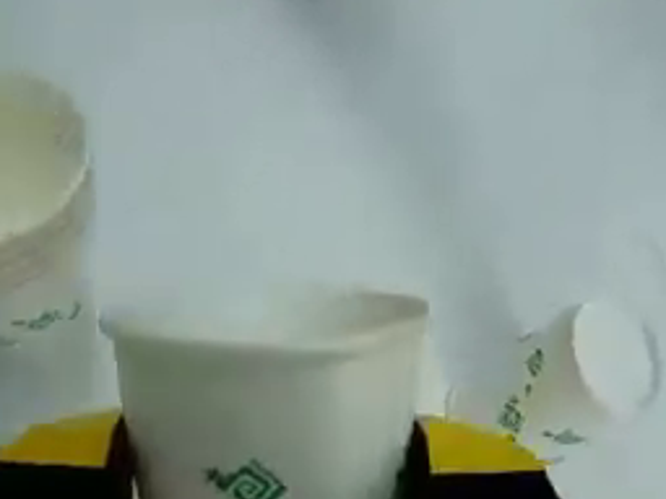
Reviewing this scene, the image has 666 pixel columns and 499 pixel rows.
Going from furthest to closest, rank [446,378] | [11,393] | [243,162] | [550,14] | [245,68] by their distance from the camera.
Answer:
[550,14] > [245,68] > [243,162] > [446,378] > [11,393]

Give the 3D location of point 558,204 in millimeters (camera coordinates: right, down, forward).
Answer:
(164, -28, 373)

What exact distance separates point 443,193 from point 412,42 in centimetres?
15.9

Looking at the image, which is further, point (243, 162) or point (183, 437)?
point (243, 162)

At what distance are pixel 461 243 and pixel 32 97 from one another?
24.8 centimetres

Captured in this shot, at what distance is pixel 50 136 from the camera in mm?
148

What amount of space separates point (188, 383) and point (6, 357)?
17.5 centimetres

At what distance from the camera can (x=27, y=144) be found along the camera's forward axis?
5.83 inches

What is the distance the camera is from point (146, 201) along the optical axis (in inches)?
10.63

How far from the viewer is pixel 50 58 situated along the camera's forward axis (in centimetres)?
29.9

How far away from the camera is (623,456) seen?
0.276m

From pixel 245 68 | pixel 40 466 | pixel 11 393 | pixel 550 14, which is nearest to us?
pixel 40 466

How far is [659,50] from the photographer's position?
0.633 metres

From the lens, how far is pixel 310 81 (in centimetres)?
35.9

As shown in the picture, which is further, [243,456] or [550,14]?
[550,14]

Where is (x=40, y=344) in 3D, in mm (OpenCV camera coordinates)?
(-126, 46, 214)

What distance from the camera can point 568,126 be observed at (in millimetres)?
435

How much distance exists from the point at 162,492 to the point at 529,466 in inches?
2.49

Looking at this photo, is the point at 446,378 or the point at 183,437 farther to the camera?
the point at 446,378

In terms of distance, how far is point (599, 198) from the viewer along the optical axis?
0.393m

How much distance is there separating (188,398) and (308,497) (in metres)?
0.026

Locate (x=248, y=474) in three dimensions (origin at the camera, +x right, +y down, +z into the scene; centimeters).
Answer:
(-1.2, 3.6, 8.1)

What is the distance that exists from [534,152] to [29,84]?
355 mm
